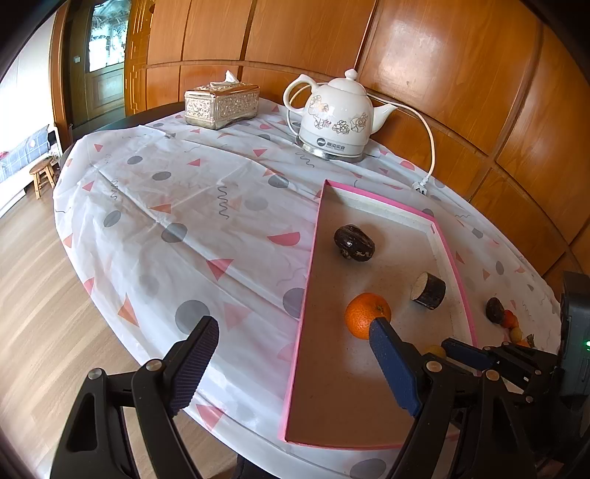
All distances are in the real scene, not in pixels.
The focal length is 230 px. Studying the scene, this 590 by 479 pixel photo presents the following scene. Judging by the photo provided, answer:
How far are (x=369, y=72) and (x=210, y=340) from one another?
0.60 meters

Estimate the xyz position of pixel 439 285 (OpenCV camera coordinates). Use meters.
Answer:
(0.151, 0.030, 0.197)

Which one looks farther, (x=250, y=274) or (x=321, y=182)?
(x=321, y=182)

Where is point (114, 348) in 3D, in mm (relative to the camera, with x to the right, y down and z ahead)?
(-177, 92, 158)

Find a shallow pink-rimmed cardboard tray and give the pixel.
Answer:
(308, 295)

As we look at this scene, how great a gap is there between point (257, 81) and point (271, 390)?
2.507 ft

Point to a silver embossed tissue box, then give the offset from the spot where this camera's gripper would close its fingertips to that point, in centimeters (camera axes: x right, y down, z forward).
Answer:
[221, 105], offset (-16.0, -37.3, 27.7)

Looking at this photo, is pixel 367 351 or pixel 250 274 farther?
pixel 250 274

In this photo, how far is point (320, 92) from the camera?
354 mm

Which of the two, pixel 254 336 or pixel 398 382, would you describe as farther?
pixel 254 336

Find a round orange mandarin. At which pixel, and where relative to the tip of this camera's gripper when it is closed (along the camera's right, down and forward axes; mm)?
(365, 313), offset (55, 9, 32)

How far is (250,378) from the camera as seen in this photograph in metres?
0.15

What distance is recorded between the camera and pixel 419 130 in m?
0.41

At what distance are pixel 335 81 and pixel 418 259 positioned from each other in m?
0.37

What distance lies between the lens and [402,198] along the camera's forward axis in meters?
0.34

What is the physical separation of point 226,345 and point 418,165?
0.56 m

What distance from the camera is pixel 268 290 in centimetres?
19.9

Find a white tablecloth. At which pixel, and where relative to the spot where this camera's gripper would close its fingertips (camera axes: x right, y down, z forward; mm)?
[192,206], offset (-124, -96, 124)

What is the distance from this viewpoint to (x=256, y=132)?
17.62 inches

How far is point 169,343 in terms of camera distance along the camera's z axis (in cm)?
15.9

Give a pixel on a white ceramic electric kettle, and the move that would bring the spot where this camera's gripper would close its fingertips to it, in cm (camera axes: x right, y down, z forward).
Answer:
(334, 122), offset (7.7, -28.5, 23.4)

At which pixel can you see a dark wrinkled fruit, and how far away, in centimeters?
(354, 243), 22.0 centimeters

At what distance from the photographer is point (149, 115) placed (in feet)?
1.58
